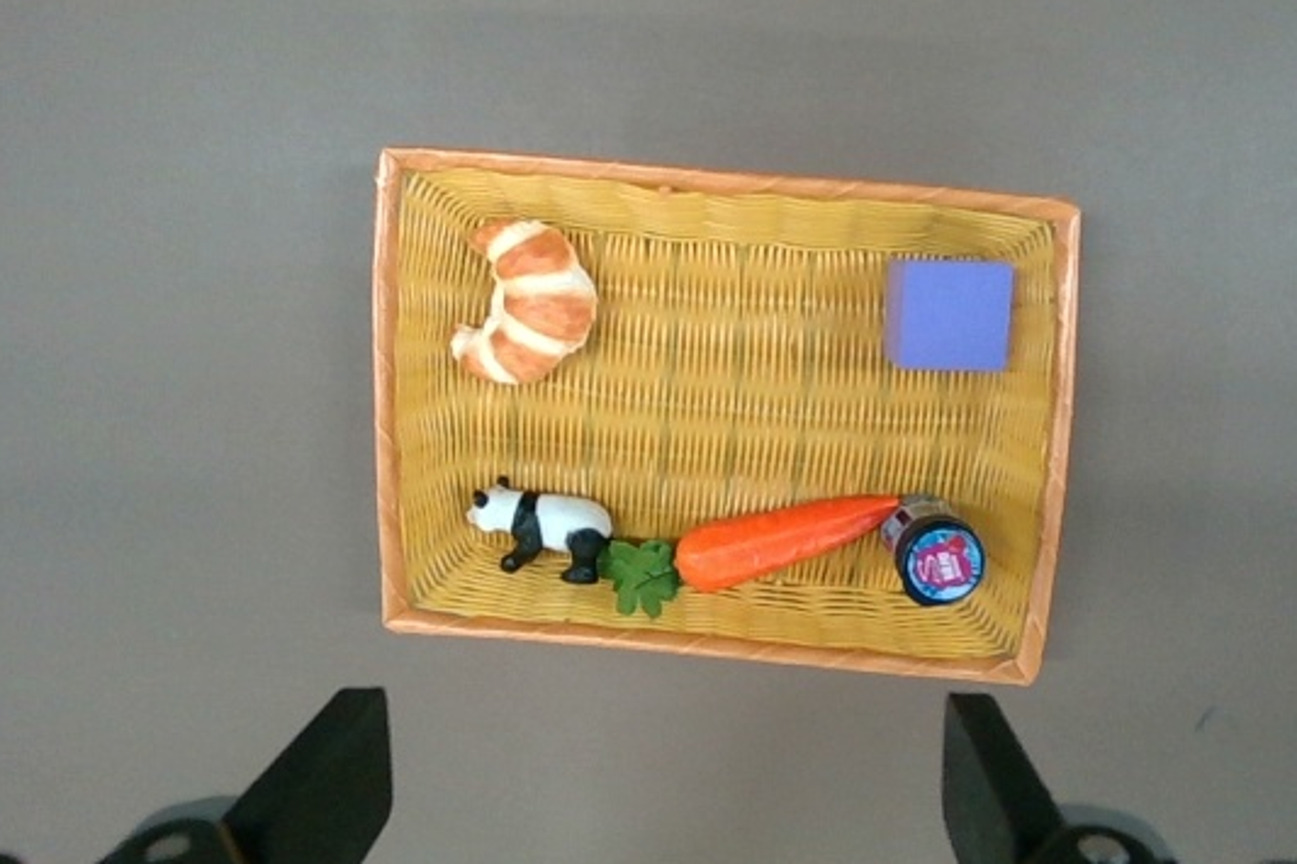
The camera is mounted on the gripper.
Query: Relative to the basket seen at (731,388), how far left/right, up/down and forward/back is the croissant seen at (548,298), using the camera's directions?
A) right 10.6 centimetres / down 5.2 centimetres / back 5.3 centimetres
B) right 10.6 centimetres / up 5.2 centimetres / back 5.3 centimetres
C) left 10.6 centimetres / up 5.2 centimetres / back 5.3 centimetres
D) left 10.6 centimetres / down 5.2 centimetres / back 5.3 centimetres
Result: C
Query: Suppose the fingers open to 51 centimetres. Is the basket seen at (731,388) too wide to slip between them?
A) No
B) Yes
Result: A
